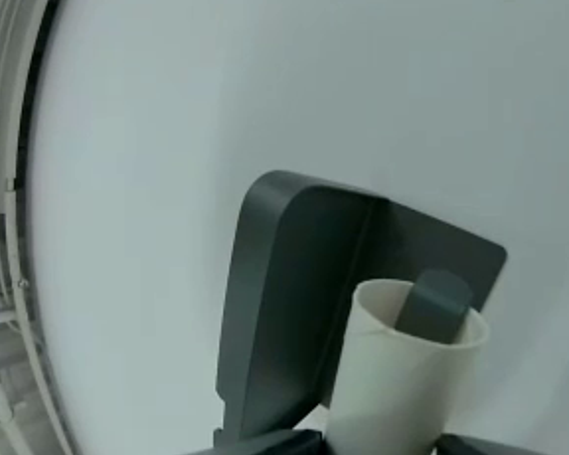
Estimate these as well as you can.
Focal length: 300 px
What's the straight distance from the old cardboard tube at (x=409, y=376) over to the spot at (x=208, y=117)? [centimeters] Just the number. Answer: 30.9
Determine the distance from the spot at (x=117, y=382) to the spot at (x=212, y=228). [centimeters] Just the number. Answer: 47.1
If I'm looking through this camera, how far away is the old cardboard tube at (x=409, y=376)? [centimeters] Just the number. Answer: 6.6
What depth would a depth sensor at the camera report for the spot at (x=344, y=24)? [centimeters] Just the number. Answer: 21.3
Estimate the camera's range to the spot at (x=117, y=382). [centimeters] Just the number. Answer: 55.3
